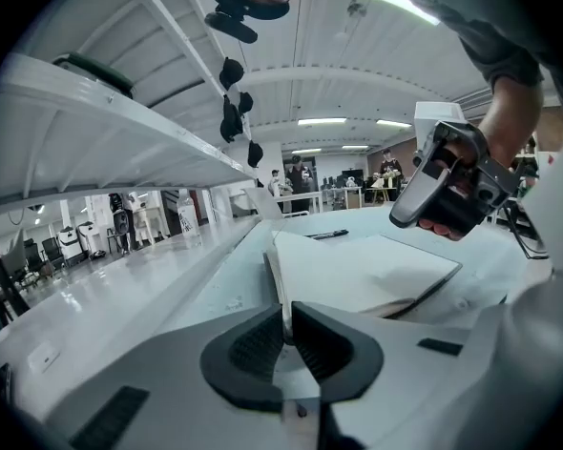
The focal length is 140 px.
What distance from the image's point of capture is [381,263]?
0.192 metres

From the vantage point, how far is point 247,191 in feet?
3.657

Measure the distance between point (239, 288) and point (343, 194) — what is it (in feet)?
16.256

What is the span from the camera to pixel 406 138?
363.1cm

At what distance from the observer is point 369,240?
11.64 inches

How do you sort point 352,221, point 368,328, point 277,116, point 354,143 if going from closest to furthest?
1. point 368,328
2. point 352,221
3. point 277,116
4. point 354,143

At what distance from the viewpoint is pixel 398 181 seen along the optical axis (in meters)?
2.374

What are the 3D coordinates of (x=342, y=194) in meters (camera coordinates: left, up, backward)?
(-2.026, 1.050, -4.556)

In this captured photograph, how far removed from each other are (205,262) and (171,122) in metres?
0.383

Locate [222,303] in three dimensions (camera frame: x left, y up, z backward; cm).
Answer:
(7.9, -10.5, -17.0)

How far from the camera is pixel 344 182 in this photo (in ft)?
14.918

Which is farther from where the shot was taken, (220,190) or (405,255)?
(220,190)

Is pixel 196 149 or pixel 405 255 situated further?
pixel 196 149

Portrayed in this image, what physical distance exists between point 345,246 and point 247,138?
1.484 m

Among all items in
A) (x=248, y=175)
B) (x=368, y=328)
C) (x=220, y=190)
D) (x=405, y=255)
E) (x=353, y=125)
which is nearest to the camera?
(x=368, y=328)

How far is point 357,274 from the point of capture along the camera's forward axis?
18.0cm

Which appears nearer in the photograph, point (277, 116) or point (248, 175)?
point (248, 175)

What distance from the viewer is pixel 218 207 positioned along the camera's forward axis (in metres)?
1.649

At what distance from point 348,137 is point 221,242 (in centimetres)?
588.4

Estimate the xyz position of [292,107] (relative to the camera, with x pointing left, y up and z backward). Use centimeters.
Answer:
(-25.3, 286.0, -293.1)

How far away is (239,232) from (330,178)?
4.711 meters

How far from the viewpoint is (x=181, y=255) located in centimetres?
42.9

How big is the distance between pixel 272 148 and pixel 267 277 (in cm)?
549.1
